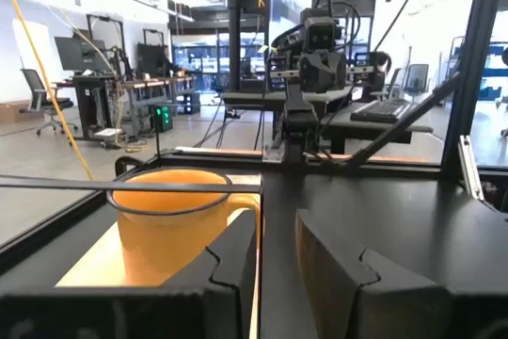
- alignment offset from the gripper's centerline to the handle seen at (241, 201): left: 1.9 centimeters, then down: 8.0 centimeters
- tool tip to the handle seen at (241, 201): 20.6 centimeters
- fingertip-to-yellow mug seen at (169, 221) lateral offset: left: 7.4 centimeters
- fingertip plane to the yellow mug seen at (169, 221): 11.9 centimeters
